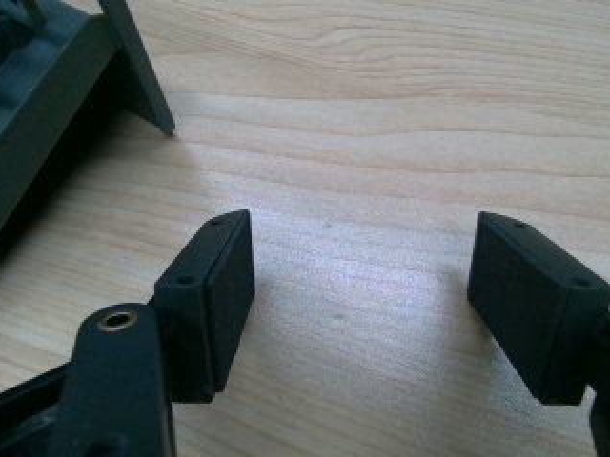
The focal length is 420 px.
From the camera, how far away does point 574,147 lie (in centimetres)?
12.6

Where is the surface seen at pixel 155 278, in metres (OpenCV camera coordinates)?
(-0.039, 0.013, 0.112)

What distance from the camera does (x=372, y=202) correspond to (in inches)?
4.73

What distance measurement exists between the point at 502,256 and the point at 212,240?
5.7 cm

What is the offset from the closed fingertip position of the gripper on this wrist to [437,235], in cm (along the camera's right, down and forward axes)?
(2.2, -0.5, 0.3)

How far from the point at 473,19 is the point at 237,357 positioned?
151 mm

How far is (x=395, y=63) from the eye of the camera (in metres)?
0.148

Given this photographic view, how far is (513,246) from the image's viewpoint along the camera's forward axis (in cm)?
7.6

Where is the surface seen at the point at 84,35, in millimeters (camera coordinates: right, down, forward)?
(-50, -44, 97)

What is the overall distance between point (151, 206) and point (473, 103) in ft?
0.357

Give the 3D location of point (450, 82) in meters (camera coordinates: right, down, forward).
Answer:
(0.051, -0.051, 0.142)

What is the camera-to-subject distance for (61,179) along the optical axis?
129 millimetres

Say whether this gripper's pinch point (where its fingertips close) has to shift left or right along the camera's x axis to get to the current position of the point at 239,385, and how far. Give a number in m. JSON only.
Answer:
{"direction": "left", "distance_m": 0.031}

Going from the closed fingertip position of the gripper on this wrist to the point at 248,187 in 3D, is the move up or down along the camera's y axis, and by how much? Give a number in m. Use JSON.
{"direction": "up", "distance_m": 0.019}

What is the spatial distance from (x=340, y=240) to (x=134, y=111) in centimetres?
8.1

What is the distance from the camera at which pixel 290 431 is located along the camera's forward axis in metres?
0.093

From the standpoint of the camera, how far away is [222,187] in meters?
0.125

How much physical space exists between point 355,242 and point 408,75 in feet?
0.228

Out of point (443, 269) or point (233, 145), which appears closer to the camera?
point (443, 269)

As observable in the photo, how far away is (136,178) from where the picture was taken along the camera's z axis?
128 millimetres

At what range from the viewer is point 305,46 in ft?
0.505

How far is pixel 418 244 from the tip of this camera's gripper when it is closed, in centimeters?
1.6

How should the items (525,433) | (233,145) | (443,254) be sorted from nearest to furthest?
(525,433) → (443,254) → (233,145)

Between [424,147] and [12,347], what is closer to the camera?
[12,347]

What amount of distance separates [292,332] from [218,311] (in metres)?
0.038

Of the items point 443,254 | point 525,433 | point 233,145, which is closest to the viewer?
point 525,433
